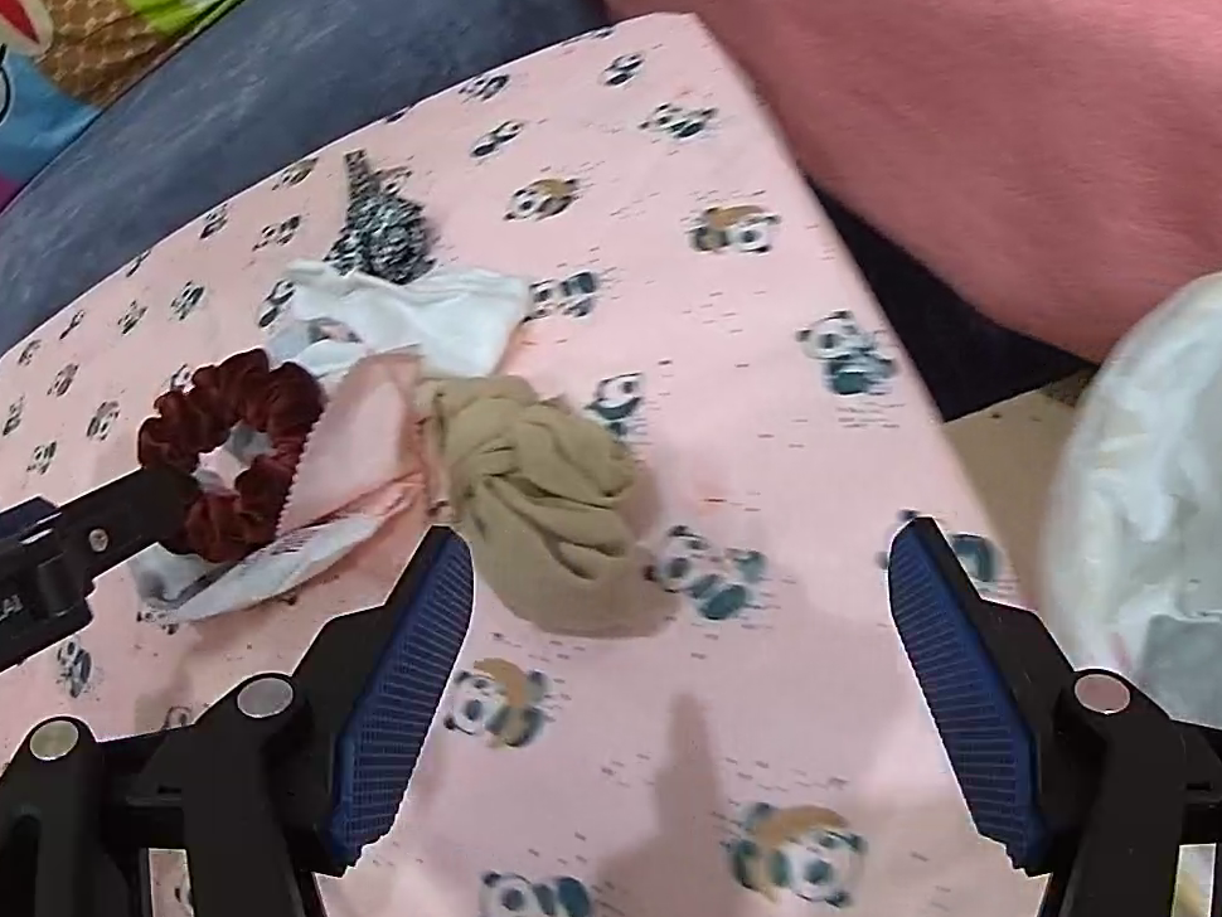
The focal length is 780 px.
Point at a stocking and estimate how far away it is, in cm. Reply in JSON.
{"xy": [548, 498], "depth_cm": 22.2}
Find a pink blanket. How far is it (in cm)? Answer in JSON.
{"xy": [1115, 6], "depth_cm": 28.4}
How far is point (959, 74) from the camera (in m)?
0.376
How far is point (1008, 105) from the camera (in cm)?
35.9
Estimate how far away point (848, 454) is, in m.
0.237
